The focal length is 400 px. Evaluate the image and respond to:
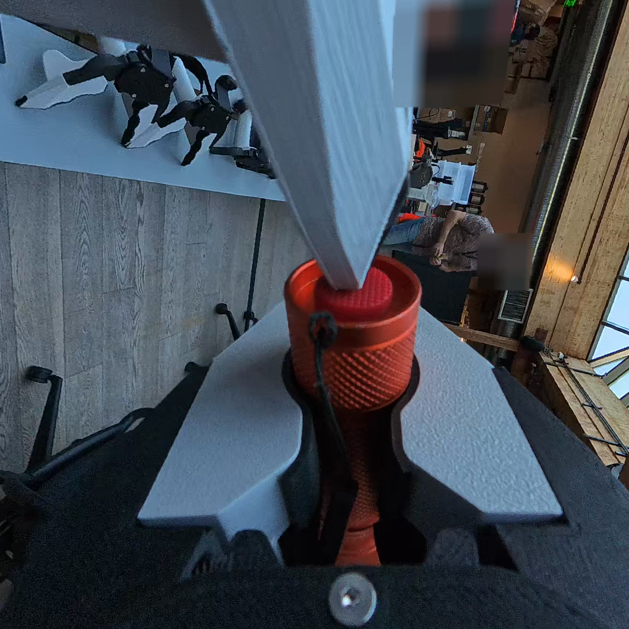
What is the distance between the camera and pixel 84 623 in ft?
0.18

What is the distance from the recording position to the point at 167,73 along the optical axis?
0.55 m

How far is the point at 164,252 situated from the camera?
1.95 meters

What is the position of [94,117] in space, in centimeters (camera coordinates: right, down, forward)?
(-30.1, -27.7, 60.8)

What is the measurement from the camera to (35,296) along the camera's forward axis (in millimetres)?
1431

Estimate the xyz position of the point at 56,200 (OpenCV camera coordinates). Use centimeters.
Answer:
(-82.2, -37.1, 142.3)

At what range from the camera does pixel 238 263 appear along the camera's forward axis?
2591 millimetres

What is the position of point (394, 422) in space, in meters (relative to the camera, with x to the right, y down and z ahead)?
(0.017, 0.021, 0.078)

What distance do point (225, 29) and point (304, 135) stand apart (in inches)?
0.50

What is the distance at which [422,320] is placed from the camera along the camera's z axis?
10.7cm

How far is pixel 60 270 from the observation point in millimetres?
1493

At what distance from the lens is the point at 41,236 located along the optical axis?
1405mm

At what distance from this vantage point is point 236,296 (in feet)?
8.77
